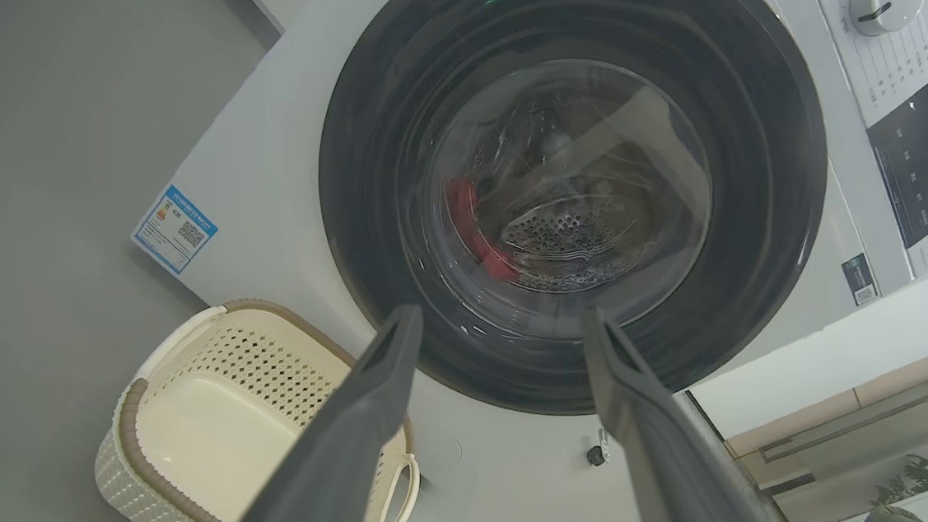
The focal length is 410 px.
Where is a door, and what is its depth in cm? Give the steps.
Position in the image: (368, 169)
Endpoints: (319, 188), (825, 188)
Size in pixels = 825 - 319 = 506 px
Actual size ≈ 41.9 cm
Depth = focal length × actual size / size in pixels = 410 × 41.9 / 506 = 34.0 cm
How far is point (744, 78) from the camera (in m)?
0.308
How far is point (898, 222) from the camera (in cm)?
36.2
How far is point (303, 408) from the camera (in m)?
0.466
